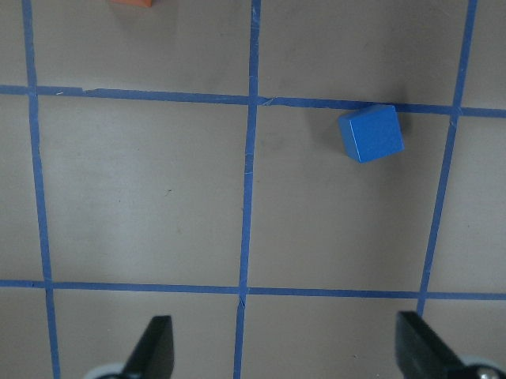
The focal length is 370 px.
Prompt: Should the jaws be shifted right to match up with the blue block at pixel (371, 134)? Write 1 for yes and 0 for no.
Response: 1

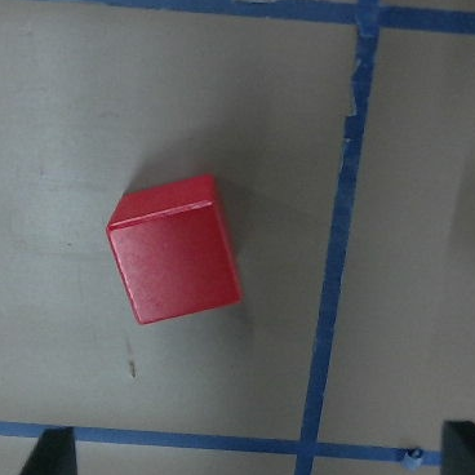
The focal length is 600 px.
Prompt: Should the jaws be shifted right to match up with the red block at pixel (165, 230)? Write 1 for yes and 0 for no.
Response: 0

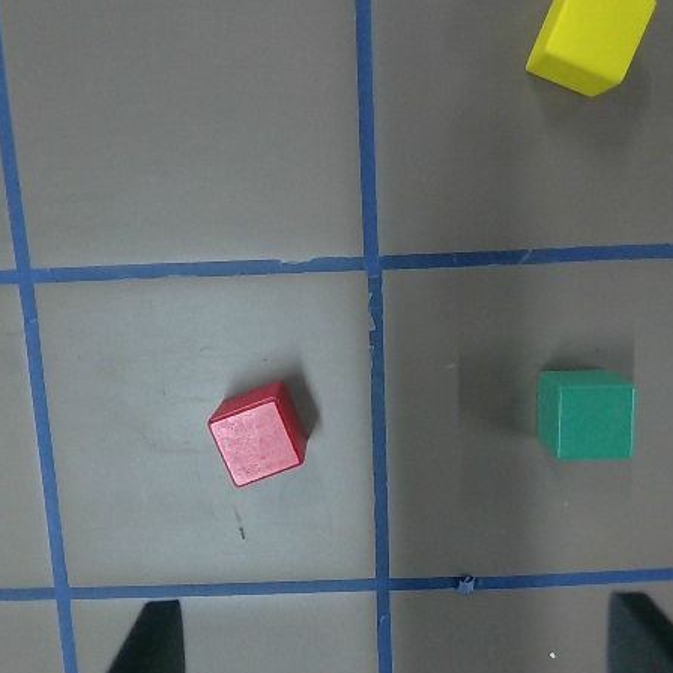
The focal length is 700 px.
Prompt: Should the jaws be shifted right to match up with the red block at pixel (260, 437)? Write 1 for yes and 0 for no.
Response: 0

